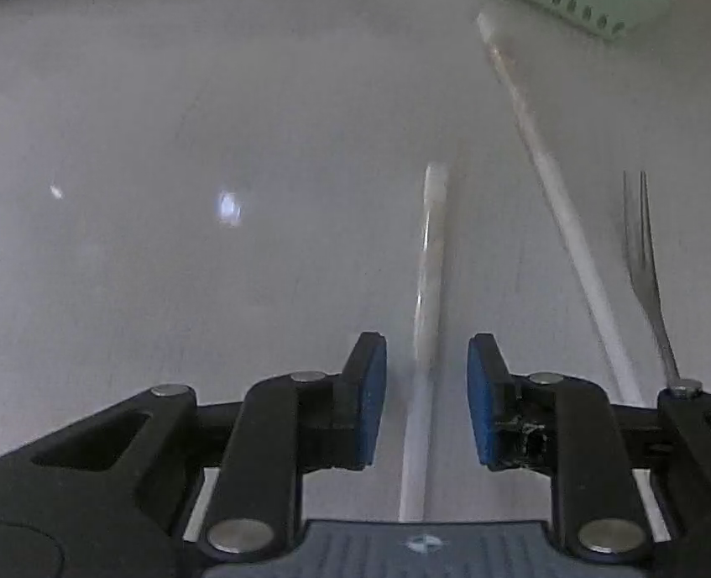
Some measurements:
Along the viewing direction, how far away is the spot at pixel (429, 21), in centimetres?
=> 24.2 centimetres
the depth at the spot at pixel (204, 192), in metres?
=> 0.207 metres
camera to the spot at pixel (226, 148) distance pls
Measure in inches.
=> 8.4 inches
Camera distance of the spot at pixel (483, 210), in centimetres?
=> 20.7 centimetres
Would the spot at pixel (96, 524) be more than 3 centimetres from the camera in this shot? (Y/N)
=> Y
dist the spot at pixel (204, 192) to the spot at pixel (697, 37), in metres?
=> 0.231 metres
